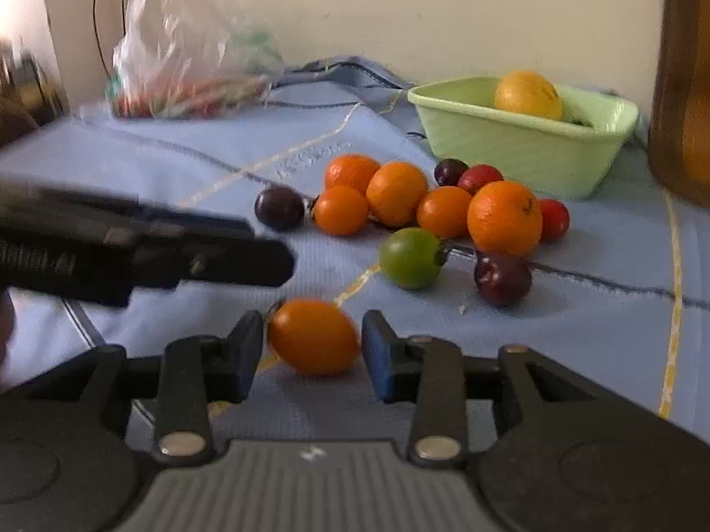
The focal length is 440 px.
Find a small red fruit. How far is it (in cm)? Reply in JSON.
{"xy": [557, 219], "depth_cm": 21.2}
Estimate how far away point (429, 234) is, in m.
0.199
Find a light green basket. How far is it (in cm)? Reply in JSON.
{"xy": [559, 158], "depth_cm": 24.5}
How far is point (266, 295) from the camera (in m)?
0.214
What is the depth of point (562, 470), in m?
0.043
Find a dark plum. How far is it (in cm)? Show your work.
Position in the image: (279, 205)
Edges: (254, 208), (304, 208)
Size in pixels = 304 - 254 = 50 px
Actual size ≈ 3.0 cm
Distance from the camera = focal length * actual size / size in pixels = 440 * 3.0 / 50 = 26.4 cm
